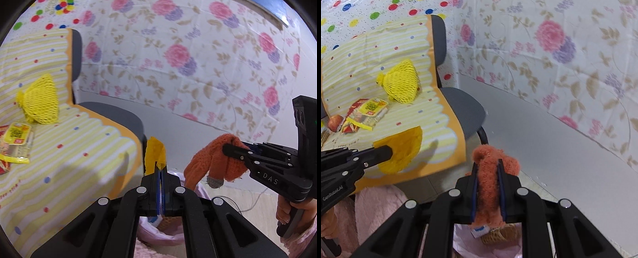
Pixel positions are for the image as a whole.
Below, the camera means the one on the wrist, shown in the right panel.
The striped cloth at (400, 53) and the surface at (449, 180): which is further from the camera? the surface at (449, 180)
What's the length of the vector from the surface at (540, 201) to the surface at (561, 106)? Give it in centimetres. 44.2 centimetres
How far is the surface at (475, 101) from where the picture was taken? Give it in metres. 0.411 metres
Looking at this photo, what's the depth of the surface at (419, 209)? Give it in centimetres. 6.2 centimetres
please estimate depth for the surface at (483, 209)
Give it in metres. 0.089 metres
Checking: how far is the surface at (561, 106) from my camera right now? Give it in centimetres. 41.3 centimetres
